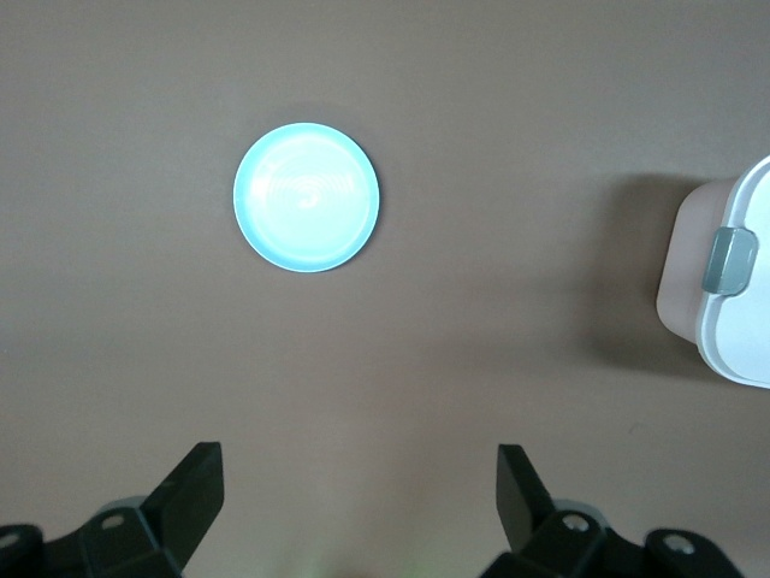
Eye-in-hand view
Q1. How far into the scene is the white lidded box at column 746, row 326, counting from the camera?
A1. 0.456 meters

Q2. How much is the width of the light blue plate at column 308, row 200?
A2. 0.184 meters

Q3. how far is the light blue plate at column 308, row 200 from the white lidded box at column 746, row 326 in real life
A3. 0.501 meters

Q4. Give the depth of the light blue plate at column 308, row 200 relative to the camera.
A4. 0.598 meters

